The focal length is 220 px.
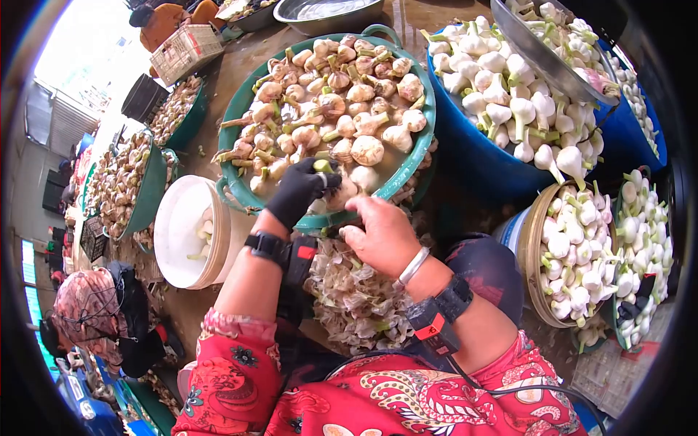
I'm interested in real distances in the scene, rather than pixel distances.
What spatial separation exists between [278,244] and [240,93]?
19.59 inches

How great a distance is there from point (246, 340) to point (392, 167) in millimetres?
390

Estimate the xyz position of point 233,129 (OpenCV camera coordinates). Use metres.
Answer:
(-0.315, -0.225, 0.531)

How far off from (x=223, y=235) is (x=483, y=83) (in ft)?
2.209

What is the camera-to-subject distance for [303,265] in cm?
29.5

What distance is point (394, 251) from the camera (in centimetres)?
23.3

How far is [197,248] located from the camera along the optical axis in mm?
640

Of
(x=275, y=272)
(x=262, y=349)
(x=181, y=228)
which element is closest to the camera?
(x=262, y=349)

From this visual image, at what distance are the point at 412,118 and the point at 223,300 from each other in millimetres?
424

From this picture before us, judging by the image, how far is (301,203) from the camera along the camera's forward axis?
1.074 ft

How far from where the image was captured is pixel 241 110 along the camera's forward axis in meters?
0.544

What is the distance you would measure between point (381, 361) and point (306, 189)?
12.02 inches

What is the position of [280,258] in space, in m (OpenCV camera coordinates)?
(-0.093, 0.067, 0.295)

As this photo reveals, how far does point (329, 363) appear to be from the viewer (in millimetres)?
374

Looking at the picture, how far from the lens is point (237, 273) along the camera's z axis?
0.249 m

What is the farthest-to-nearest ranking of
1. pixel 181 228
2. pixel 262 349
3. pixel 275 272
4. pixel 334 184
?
pixel 181 228
pixel 334 184
pixel 275 272
pixel 262 349

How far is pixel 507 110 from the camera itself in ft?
1.035

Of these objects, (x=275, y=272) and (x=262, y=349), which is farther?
(x=275, y=272)

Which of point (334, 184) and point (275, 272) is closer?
point (275, 272)

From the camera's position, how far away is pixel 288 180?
0.319m

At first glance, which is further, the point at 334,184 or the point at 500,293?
the point at 334,184

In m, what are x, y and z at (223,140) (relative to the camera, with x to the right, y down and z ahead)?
(-0.326, -0.183, 0.502)

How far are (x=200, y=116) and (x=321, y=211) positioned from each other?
1107 millimetres
